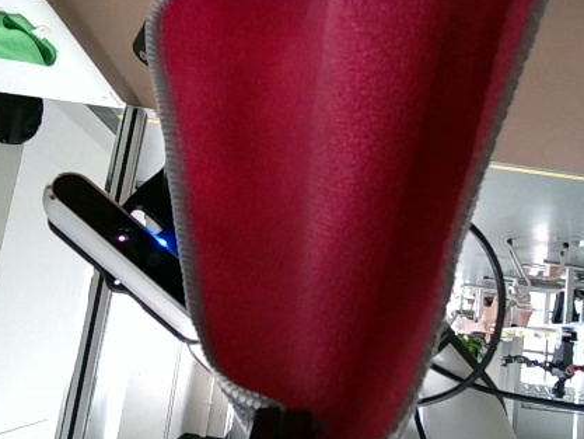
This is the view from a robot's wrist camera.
Which is the more distant of pixel (234, 216) and pixel (542, 101)?
Pixel (542, 101)
Taking 25 cm as the threshold, is pixel (497, 6) beyond it from the camera? True or false?
False
Which of pixel (192, 183) and pixel (468, 112) is the camera farther from?
Pixel (192, 183)
What depth does the camera see pixel (221, 75) at in cm?
Around 18.1 cm
camera to pixel (399, 275) distance pls
[cm]
Around 16.2 cm
Could you tell me how far apart pixel (542, 101) and pixel (221, 75) really are in cm?
Around 89.2 cm
